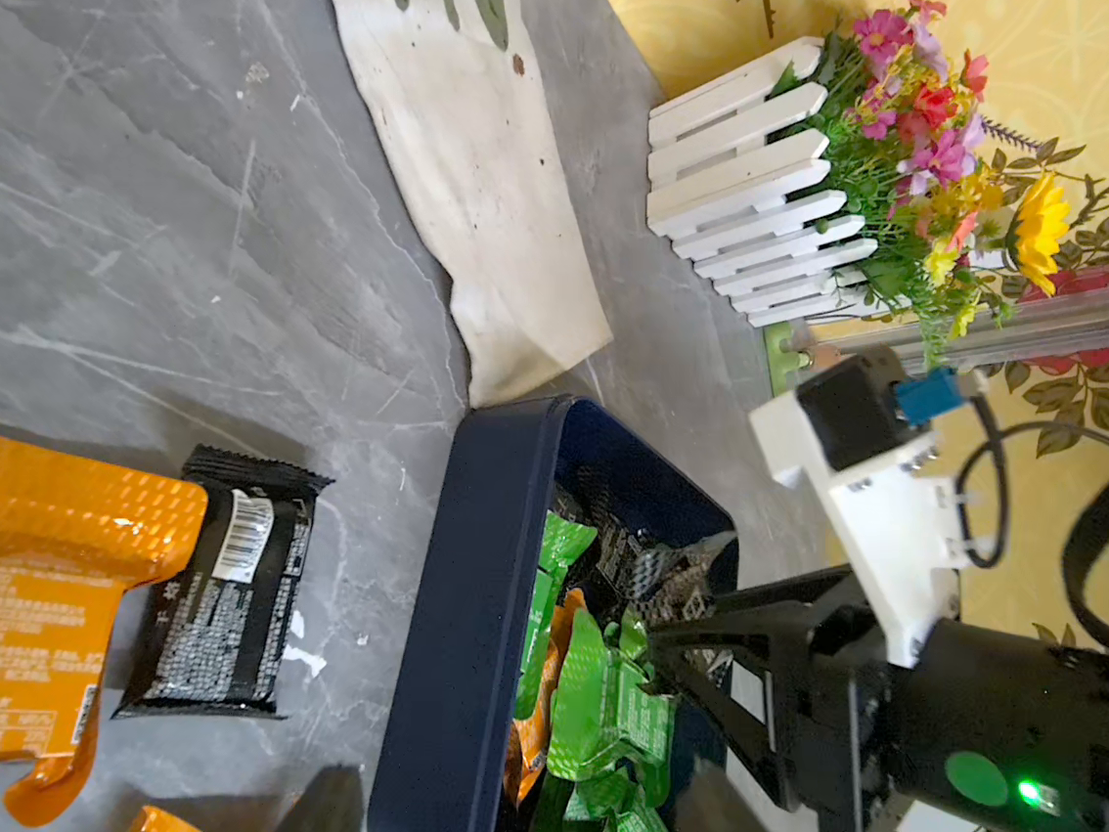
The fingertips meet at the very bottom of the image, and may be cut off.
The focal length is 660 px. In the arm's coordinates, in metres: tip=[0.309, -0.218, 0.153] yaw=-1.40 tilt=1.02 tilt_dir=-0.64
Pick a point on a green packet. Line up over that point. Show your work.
Green packet: at (566, 538)
Spot straight below the gripper: (136, 683)
Error right in the image: about 0.171 m
Error up in the image: about 0.039 m
Image right, in the arm's axes = (cos(yaw), sin(yaw)) = (cos(-1.40), sin(-1.40)) = (0.170, -0.985)
Image up, in the arm's axes = (-sin(yaw), cos(yaw)) = (0.985, 0.170)
Move = error right * image right + error up * image up = 0.171 * (0.170, -0.985) + 0.039 * (0.985, 0.170) = (0.067, -0.162) m
Target = tip + move = (0.309, -0.218) + (0.067, -0.162) = (0.376, -0.380) m
Distance to move = sqrt(0.067^2 + (-0.162)^2) = 0.175 m
Lined up before moving (within 0.02 m)? 0.175 >= 0.02, so no
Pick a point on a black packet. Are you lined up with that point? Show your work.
Black packet: at (207, 660)
Spot straight below the gripper: (136, 683)
Error right in the image: about 0.018 m
Error up in the image: about 0.005 m
Image right, in the arm's axes = (cos(yaw), sin(yaw)) = (cos(-1.40), sin(-1.40)) = (0.170, -0.985)
Image up, in the arm's axes = (-sin(yaw), cos(yaw)) = (0.985, 0.170)
Move = error right * image right + error up * image up = 0.018 * (0.170, -0.985) + 0.005 * (0.985, 0.170) = (0.008, -0.017) m
Target = tip + move = (0.309, -0.218) + (0.008, -0.017) = (0.317, -0.235) m
Distance to move = sqrt(0.008^2 + (-0.017)^2) = 0.019 m
Lined up (within 0.02 m)? 0.019 < 0.02, so yes
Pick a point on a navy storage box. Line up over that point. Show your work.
Navy storage box: at (442, 823)
Spot straight below the gripper: (136, 683)
Error right in the image: about 0.092 m
Error up in the image: about -0.052 m
Image right, in the arm's axes = (cos(yaw), sin(yaw)) = (cos(-1.40), sin(-1.40)) = (0.170, -0.985)
Image up, in the arm's axes = (-sin(yaw), cos(yaw)) = (0.985, 0.170)
Move = error right * image right + error up * image up = 0.092 * (0.170, -0.985) + (-0.052) * (0.985, 0.170) = (-0.036, -0.099) m
Target = tip + move = (0.309, -0.218) + (-0.036, -0.099) = (0.273, -0.317) m
Distance to move = sqrt((-0.036)^2 + (-0.099)^2) = 0.105 m
Lined up before moving (within 0.02 m)? 0.105 >= 0.02, so no
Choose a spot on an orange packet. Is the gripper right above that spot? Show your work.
Orange packet: at (559, 635)
Spot straight below the gripper: (136, 683)
Error right in the image: about 0.186 m
Error up in the image: about -0.004 m
Image right, in the arm's axes = (cos(yaw), sin(yaw)) = (cos(-1.40), sin(-1.40)) = (0.170, -0.985)
Image up, in the arm's axes = (-sin(yaw), cos(yaw)) = (0.985, 0.170)
Move = error right * image right + error up * image up = 0.186 * (0.170, -0.985) + (-0.004) * (0.985, 0.170) = (0.028, -0.184) m
Target = tip + move = (0.309, -0.218) + (0.028, -0.184) = (0.337, -0.402) m
Distance to move = sqrt(0.028^2 + (-0.184)^2) = 0.186 m
Lined up (within 0.02 m)? 0.186 >= 0.02, so no
